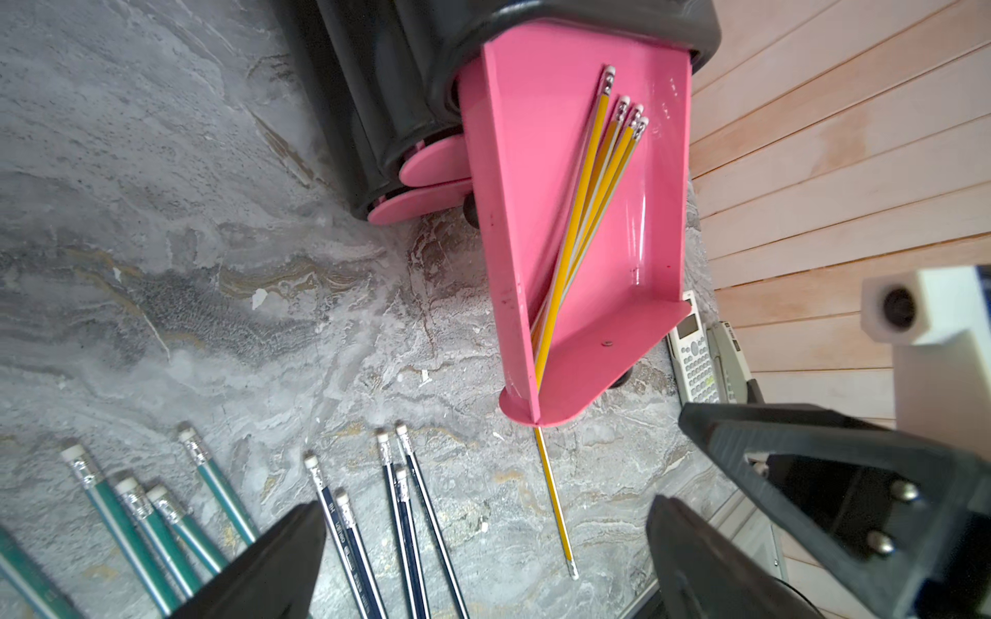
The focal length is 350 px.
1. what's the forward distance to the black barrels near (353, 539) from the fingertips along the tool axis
About 72 mm
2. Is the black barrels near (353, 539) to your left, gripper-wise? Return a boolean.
True
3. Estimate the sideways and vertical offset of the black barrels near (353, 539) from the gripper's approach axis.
Left by 83 mm / down by 127 mm
